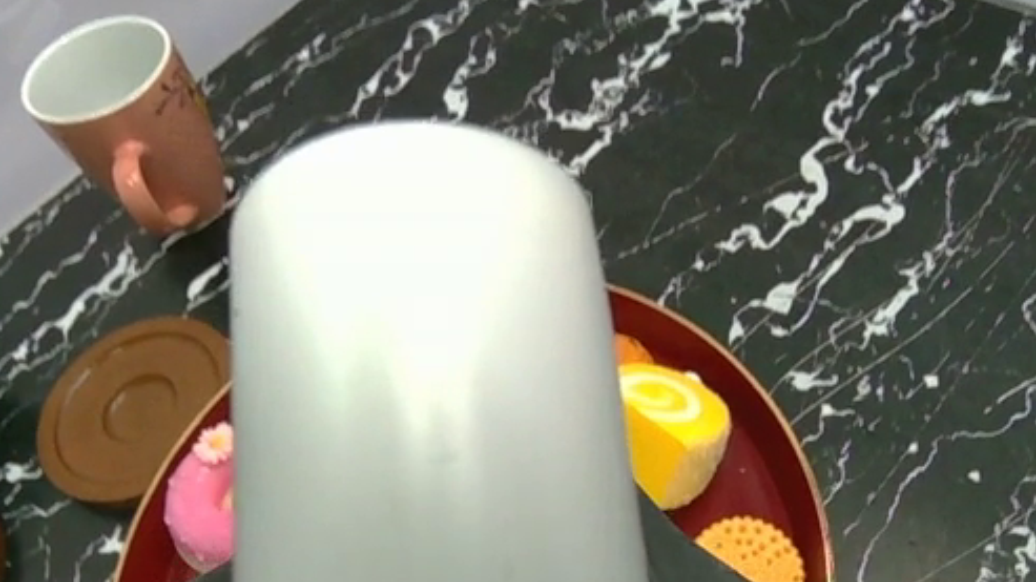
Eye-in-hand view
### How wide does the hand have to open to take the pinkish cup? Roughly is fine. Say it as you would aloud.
Three inches

